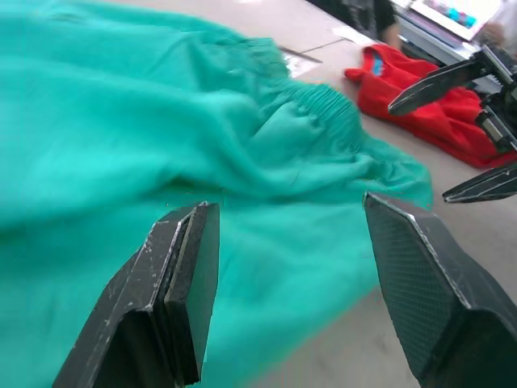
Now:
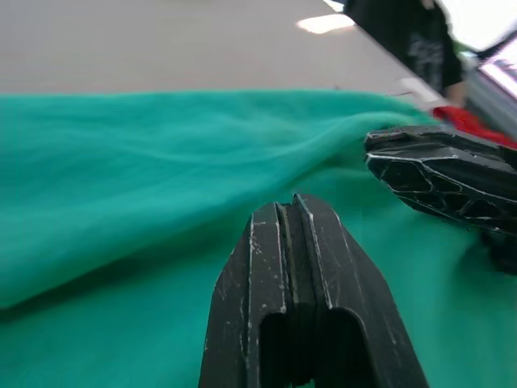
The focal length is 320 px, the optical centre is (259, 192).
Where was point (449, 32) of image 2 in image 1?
out of view
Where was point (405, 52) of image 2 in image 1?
[340, 1]
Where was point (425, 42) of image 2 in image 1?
out of view
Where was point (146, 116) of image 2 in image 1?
hidden
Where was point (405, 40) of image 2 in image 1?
out of view
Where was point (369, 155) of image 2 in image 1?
moved
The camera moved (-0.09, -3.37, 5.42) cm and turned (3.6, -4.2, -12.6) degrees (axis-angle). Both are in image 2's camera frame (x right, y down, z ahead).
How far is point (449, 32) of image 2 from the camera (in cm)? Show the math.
Match in image 1: out of view, so can't triangulate
Depth ≈ 90.3 cm
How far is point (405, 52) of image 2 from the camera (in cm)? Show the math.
Match in image 1: (340, 1)
Lens distortion: small
Corrected for the turn = (340, 1) rotated by (-3.6, 4.2, 12.6) degrees = (400, 47)
Parallax in x = 400 - 405 = -5 px, too small to triangulate
Depth ≈ 83.4 cm
